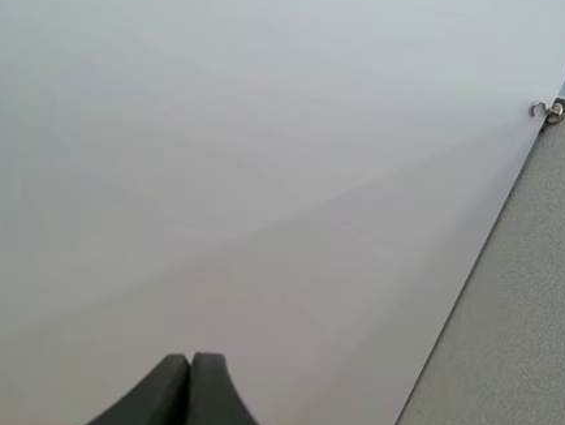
The distance between the lens and the spot at 301,244 is 53.2 centimeters.
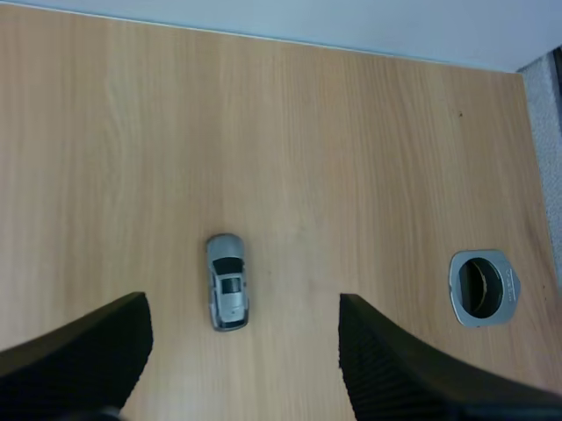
The distance between the lens and the spot at 311,408 is 25.6 centimeters.
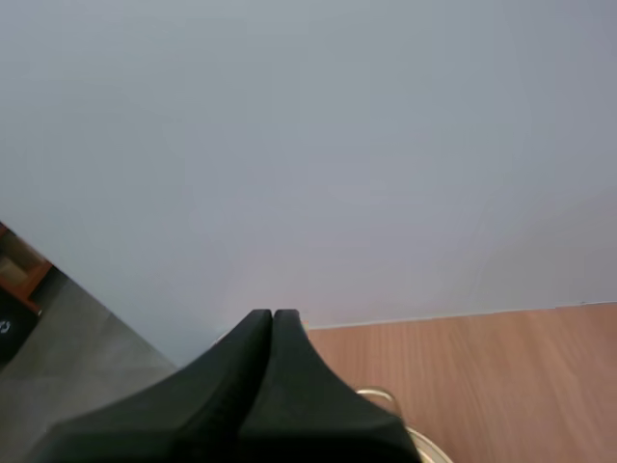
The distance between the lens and the spot at 360,380 is 44.3 centimeters.
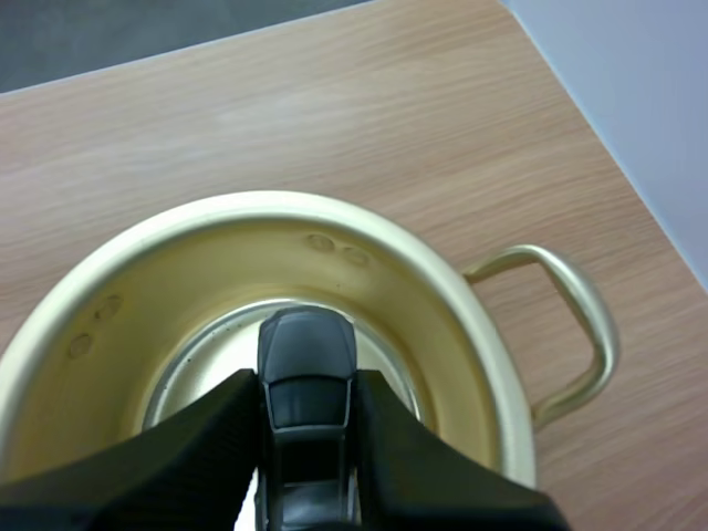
The distance between the lens and the spot at 162,276 is 16.4 centimeters.
